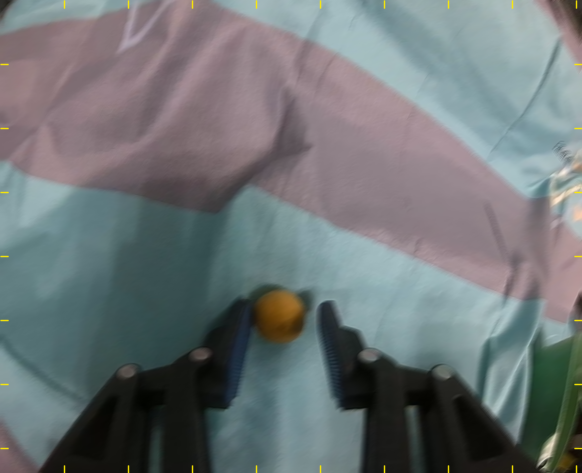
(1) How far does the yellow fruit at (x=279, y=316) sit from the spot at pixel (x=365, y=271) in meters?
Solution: 0.056
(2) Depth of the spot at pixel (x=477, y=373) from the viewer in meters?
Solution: 0.144
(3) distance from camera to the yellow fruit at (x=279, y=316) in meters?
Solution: 0.108
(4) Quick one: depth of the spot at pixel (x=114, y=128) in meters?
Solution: 0.130
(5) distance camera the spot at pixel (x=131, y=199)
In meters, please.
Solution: 0.134
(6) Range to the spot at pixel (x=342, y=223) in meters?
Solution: 0.129
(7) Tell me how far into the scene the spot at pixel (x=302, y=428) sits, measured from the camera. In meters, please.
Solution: 0.104
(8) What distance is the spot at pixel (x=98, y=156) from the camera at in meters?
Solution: 0.132
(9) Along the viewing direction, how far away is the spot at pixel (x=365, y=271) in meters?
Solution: 0.134
